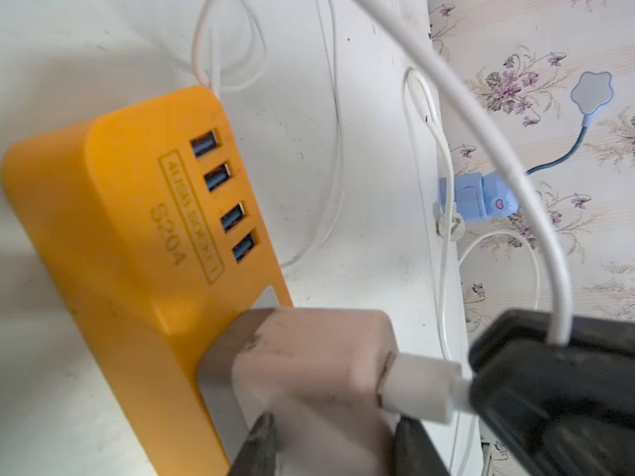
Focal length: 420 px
**in the cam frame, jaws up or down toward the small pinkish-beige cube charger
Tell me briefly.**
Should be up.

**Quick sanity check: is the long orange power strip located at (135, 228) closer than 10 cm to the end effector tips?**
Yes.

**Report the depth value at the small pinkish-beige cube charger. A rough figure will do. Answer in a sentence.**
It's about 9 cm away.

